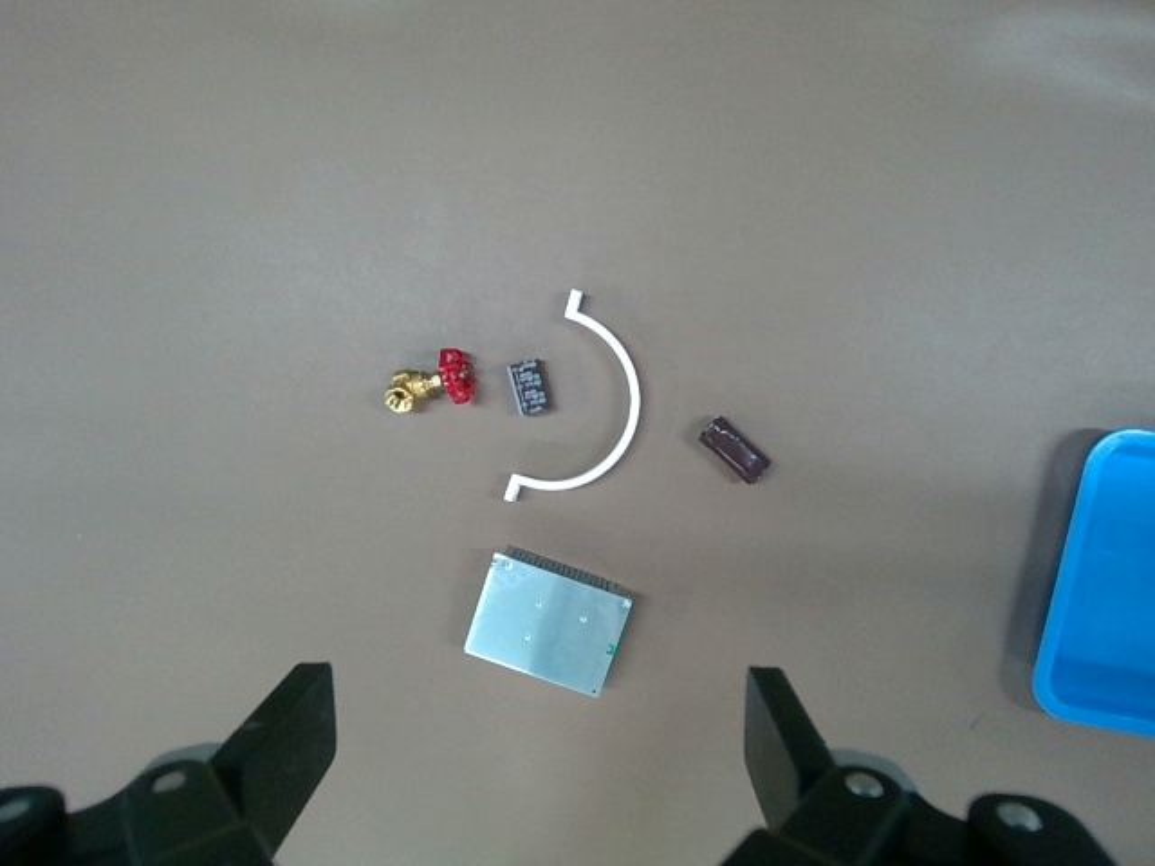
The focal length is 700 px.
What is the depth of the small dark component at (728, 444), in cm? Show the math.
Real span ≈ 6.5 cm
Edge pixels: (707, 425), (762, 475)
Apparent span = √((762 − 707)² + (475 − 425)²) = 74 px
Depth = focal length × real span / apparent span = 700 × 6.5 / 74 = 61.5 cm
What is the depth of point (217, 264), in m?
0.650
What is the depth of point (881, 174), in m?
0.606
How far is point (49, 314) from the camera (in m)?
0.664
